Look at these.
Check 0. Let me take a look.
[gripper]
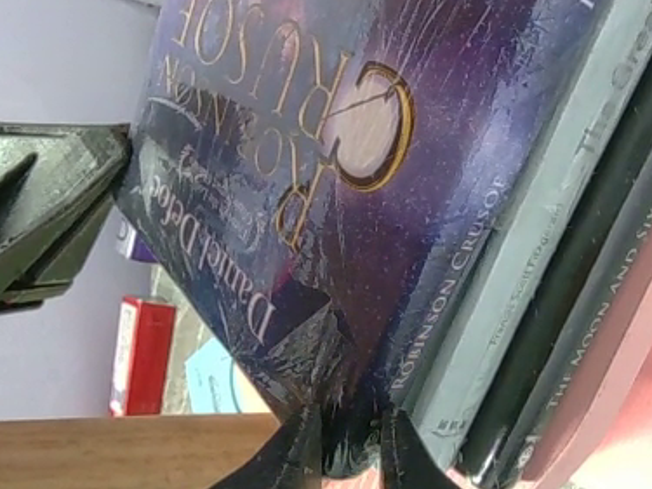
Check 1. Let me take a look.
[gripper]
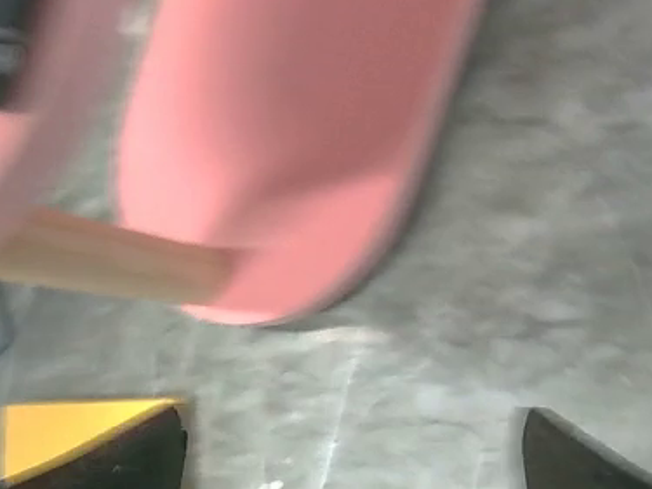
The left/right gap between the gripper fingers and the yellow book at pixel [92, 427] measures 162 mm to the left.
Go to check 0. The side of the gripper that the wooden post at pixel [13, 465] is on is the left.
